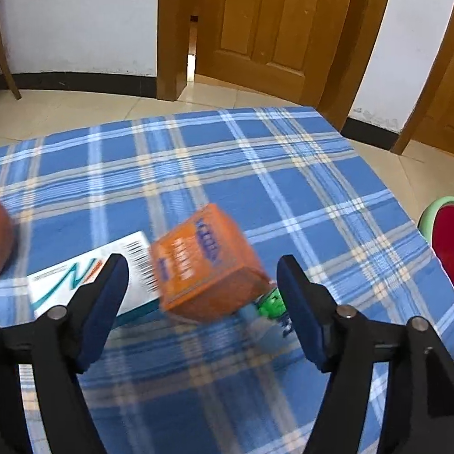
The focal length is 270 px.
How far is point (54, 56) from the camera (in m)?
1.231
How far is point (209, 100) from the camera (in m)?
1.401
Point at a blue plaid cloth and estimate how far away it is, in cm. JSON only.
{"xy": [183, 395], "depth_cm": 12.1}
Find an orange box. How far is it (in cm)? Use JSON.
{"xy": [207, 269], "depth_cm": 12.3}
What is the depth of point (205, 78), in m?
1.564
